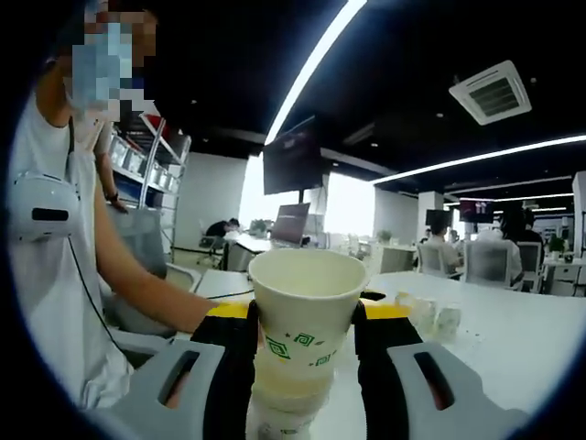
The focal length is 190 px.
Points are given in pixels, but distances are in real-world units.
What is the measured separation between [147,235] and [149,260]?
6.22 inches

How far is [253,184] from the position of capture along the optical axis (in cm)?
487.9

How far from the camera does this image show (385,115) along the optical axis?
274.7 centimetres

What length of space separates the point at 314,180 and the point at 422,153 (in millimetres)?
3989

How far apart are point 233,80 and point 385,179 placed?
15.084ft

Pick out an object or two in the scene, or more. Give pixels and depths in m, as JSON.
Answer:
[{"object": "paper cup", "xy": [302, 316], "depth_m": 0.078}]

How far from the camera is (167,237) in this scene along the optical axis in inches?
124.83

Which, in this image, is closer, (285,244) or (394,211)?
(285,244)

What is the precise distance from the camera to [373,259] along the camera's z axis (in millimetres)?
4090

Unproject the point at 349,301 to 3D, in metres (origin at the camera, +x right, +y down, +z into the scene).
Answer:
(0.022, 0.042, 0.084)

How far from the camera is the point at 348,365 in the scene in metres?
0.245

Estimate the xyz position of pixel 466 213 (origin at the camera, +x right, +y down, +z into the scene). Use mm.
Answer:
(2364, 2, 2080)

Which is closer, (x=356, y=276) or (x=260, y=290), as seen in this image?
(x=260, y=290)

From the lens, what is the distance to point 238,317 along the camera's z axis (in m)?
0.076

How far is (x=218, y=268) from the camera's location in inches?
134.76

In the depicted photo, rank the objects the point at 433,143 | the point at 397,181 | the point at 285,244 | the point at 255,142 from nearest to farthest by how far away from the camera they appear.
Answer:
the point at 285,244, the point at 433,143, the point at 255,142, the point at 397,181

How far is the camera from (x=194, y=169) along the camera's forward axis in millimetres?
4439

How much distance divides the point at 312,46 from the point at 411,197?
20.636 ft
